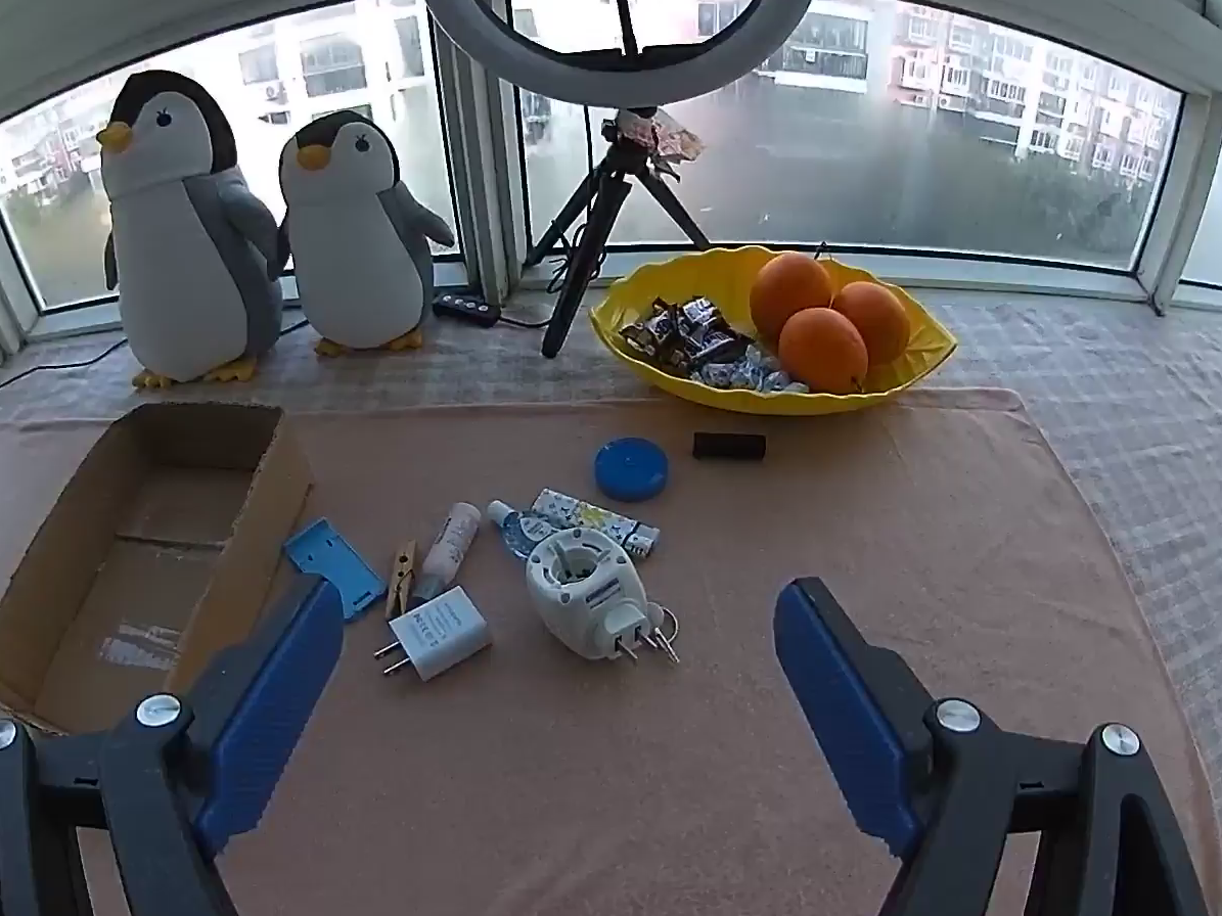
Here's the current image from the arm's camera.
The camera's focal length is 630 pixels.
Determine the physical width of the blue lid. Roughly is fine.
From the image, the width of the blue lid is estimated at 48 millimetres.
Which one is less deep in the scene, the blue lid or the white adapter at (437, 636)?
Comparing the blue lid and the white adapter at (437, 636), the smaller distance from the camera belongs to the white adapter.
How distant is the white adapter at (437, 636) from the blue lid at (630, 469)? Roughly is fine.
From the blue lid at (630, 469) to the white adapter at (437, 636) it is 170 millimetres.
